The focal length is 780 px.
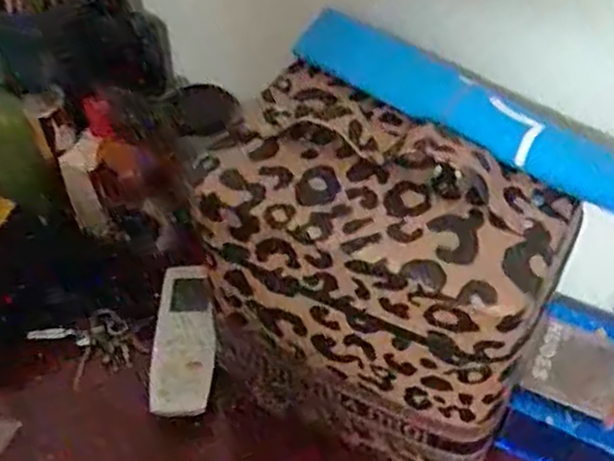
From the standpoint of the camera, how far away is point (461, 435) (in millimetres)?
550

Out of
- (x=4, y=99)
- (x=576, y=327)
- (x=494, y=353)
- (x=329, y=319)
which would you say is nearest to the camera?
(x=494, y=353)

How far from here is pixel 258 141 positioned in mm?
534

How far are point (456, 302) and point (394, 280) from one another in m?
0.04

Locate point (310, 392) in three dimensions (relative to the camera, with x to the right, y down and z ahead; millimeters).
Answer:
(4, 130, 626)

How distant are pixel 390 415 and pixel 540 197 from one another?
0.647 feet

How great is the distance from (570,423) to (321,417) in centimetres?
19.7

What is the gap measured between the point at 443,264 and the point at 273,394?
250 millimetres

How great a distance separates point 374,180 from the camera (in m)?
0.51

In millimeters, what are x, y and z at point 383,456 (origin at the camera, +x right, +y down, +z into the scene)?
(62, 180, 616)

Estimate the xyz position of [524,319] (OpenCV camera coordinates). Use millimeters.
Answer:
(128, 52, 446)

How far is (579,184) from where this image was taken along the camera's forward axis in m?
0.51

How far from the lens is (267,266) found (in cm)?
51.3

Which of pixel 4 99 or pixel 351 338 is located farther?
pixel 4 99

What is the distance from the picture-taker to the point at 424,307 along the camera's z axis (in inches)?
18.07

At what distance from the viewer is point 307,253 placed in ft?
1.59

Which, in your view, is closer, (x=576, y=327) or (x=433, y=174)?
(x=433, y=174)

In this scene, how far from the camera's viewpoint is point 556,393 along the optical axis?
0.59 meters

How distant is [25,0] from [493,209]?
45.0 cm

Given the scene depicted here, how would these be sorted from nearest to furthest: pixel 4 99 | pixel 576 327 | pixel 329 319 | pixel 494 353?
pixel 494 353 → pixel 329 319 → pixel 576 327 → pixel 4 99

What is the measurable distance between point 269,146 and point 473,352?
0.19 metres

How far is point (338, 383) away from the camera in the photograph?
57.7cm
